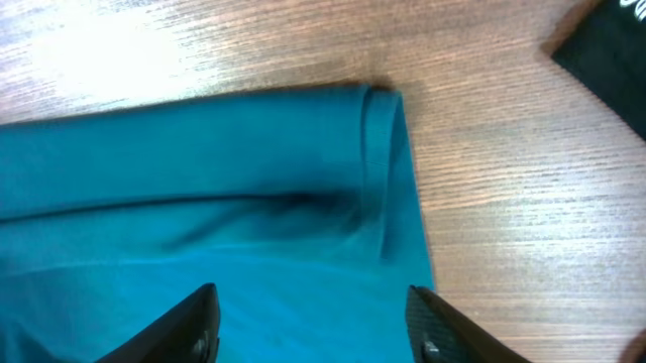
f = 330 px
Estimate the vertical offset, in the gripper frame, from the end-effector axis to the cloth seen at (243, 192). Go 1.0 inches down.
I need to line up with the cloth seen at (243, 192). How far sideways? About 2.0 inches to the left.
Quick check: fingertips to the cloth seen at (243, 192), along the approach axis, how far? That'd be 4.7 inches.
